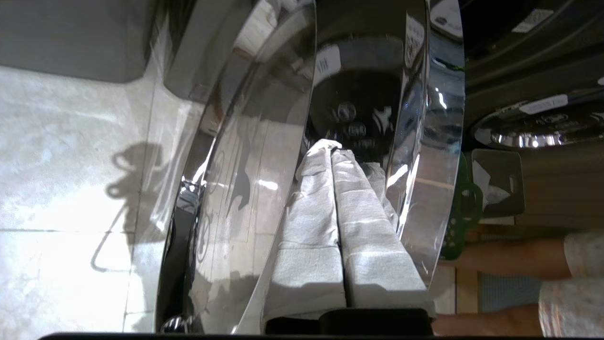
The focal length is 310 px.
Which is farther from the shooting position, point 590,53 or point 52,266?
point 52,266

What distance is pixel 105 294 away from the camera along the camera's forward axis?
29.07 inches

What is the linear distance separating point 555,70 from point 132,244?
1.082 m

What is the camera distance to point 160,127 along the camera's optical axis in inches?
33.65

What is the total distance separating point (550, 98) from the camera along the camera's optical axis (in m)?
0.832

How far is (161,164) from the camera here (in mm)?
842

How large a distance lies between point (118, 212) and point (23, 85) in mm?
363

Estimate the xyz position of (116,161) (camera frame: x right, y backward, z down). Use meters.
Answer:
(-0.480, -0.790, -0.021)

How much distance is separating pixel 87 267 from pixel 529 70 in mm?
1119

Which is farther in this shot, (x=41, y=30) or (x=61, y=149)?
(x=61, y=149)

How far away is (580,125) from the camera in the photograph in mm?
1020

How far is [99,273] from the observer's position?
73.8 cm

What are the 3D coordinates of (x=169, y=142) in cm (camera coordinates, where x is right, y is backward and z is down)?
(-37.0, -86.0, -7.6)

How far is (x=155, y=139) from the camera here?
844mm

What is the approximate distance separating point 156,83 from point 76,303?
1.939 feet

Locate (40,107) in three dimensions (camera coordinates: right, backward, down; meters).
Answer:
(-0.625, -0.727, -0.148)

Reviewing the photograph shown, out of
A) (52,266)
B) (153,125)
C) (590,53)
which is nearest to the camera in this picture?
(590,53)

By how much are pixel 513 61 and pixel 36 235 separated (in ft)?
3.677

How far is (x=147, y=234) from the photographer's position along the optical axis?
2.635ft

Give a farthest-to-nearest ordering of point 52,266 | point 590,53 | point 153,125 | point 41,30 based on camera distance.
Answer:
point 153,125 > point 52,266 > point 590,53 > point 41,30

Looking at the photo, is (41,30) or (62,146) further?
(62,146)

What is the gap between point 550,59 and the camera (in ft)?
2.061

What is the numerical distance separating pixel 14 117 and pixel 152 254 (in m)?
0.447
